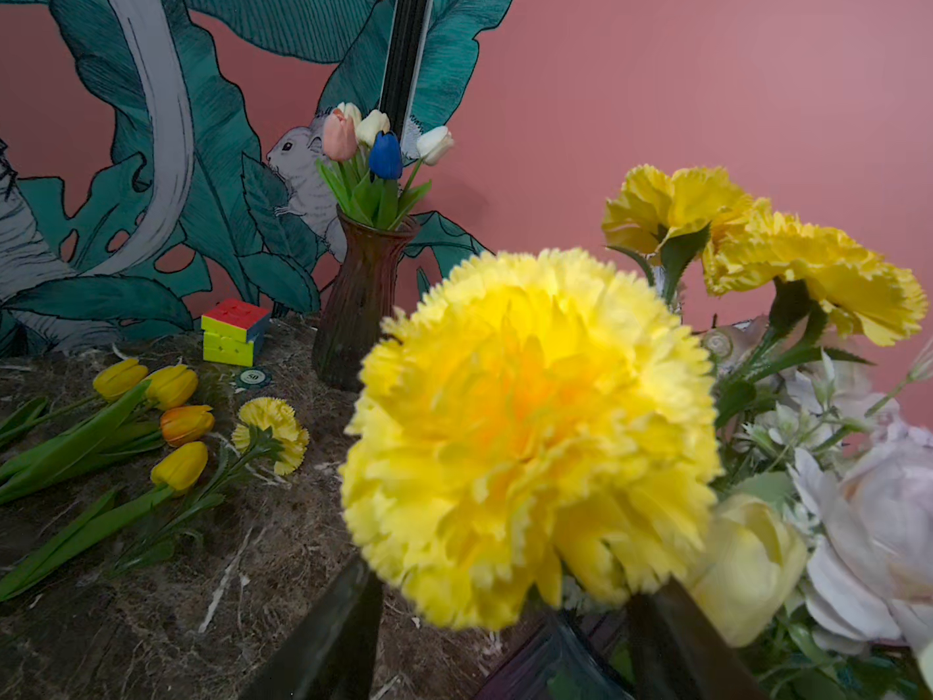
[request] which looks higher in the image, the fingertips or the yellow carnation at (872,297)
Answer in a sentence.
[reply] In the image, the yellow carnation at (872,297) appears higher than the fingertips.
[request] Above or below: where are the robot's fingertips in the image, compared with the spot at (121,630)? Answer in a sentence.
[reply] The robot's fingertips appear above the spot at (121,630) in the image.
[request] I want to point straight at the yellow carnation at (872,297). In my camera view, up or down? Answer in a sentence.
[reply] Head up to aim at the yellow carnation at (872,297).
